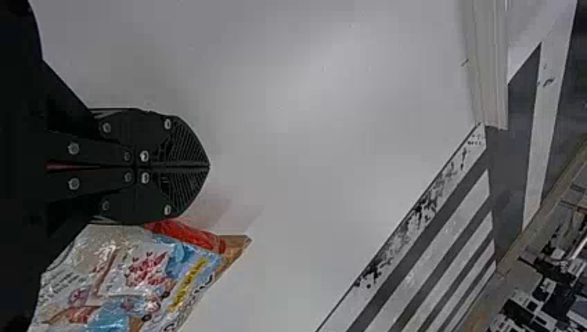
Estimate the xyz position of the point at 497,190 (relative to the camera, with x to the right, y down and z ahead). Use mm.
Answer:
(2253, 289, 3371)

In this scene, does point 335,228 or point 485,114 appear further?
point 485,114

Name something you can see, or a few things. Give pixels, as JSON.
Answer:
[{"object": "snack bag", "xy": [139, 277]}]

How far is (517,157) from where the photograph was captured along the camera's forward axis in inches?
129.70

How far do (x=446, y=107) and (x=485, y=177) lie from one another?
3018 millimetres

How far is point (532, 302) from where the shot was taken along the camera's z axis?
6900mm

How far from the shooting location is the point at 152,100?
0.19m

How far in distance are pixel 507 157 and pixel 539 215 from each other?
3203 mm

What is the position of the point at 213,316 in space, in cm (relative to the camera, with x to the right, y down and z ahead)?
(-8.4, 15.2, 29.9)

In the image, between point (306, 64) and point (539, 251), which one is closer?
point (306, 64)

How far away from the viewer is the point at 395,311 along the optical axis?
9.544 ft

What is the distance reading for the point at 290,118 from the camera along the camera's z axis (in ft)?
0.85

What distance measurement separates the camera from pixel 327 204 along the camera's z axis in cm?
33.8

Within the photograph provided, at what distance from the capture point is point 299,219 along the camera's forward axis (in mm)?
320

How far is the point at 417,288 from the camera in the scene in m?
3.03

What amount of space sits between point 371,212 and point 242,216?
19.6cm

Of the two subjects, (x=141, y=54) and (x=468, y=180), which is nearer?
(x=141, y=54)

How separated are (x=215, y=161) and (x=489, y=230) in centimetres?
448.1
